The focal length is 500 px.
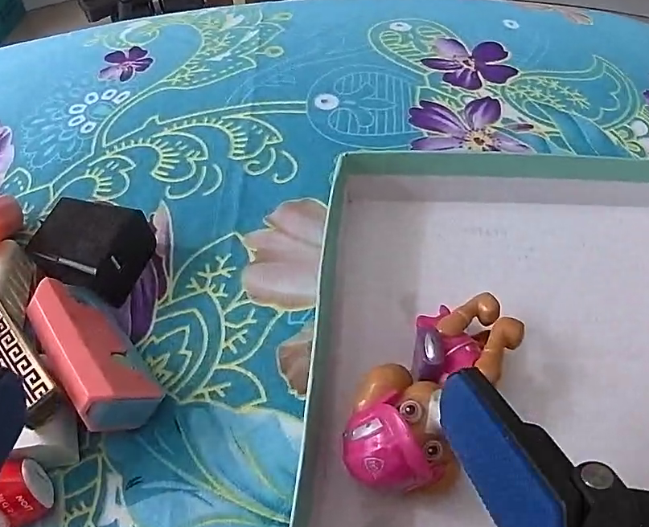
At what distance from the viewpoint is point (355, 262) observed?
0.222 metres

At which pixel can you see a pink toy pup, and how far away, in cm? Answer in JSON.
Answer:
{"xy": [400, 442], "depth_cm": 13.8}

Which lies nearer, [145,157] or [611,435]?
[611,435]

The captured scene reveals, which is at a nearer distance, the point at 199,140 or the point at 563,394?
the point at 563,394

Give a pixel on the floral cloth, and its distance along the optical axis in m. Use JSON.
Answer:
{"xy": [215, 96], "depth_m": 0.293}

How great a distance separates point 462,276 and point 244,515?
0.134 m

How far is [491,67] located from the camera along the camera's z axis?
0.302m

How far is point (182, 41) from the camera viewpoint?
0.330 m

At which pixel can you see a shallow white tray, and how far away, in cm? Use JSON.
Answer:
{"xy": [554, 192], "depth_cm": 23.0}

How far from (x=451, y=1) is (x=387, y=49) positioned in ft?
0.327

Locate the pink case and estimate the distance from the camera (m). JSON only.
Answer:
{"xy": [94, 361], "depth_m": 0.161}

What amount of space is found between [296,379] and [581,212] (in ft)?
0.544

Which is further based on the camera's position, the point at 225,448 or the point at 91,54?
the point at 91,54

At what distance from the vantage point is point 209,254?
23.0 cm

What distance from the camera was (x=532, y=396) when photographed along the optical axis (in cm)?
18.0

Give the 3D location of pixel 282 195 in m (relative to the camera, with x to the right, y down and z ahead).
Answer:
(-0.021, -0.035, 0.249)

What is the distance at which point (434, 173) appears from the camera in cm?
22.7

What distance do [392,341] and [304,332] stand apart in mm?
37

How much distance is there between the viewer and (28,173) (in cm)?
26.4

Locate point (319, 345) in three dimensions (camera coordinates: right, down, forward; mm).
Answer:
(-1, 29, 176)

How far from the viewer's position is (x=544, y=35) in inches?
12.65
